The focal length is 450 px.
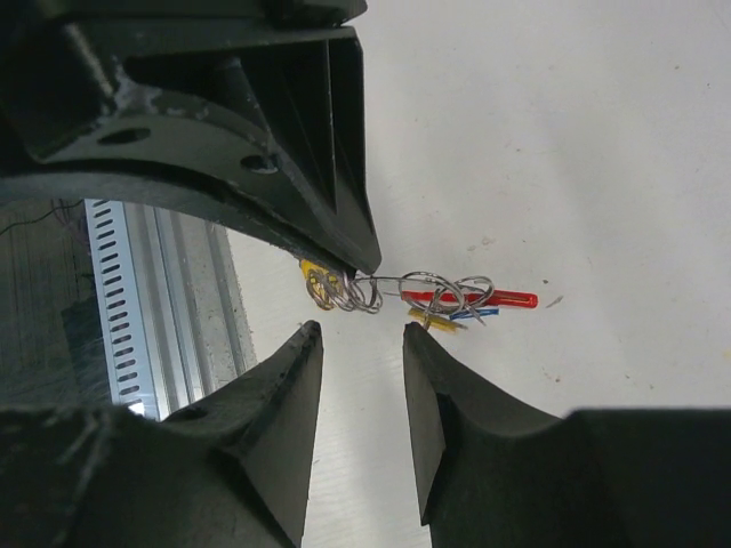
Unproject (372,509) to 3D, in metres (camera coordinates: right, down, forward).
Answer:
(0.004, 0.166, 0.316)

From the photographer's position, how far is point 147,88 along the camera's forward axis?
60 millimetres

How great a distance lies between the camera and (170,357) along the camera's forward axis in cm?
36.6

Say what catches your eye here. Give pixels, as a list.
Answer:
- keyring (440, 292)

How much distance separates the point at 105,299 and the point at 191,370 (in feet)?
0.34

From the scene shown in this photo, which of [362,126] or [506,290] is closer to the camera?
[362,126]

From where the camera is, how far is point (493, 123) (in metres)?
0.37

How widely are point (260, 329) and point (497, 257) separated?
0.639 feet

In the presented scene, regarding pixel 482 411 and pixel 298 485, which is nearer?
pixel 482 411

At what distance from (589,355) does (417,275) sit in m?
0.14

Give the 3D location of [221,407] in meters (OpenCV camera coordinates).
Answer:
(-0.025, 0.022, 0.076)

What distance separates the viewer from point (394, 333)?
0.34 m

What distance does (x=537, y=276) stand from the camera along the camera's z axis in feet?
1.10

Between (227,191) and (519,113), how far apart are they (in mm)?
325

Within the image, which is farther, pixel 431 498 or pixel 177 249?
pixel 177 249

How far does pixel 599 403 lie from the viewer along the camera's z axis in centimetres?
31.0

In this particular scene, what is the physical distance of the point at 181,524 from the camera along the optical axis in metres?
0.04

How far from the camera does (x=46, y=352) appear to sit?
112.3 cm
